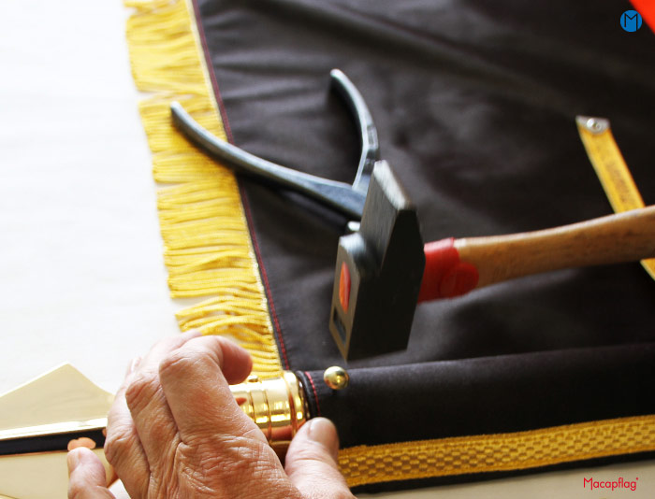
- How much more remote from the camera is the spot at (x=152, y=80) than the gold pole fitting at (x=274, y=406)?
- 9.2 in behind.
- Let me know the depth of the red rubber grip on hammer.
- Its depth is about 20.0 in.
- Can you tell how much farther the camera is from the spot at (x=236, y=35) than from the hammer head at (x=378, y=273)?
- About 11.7 in.
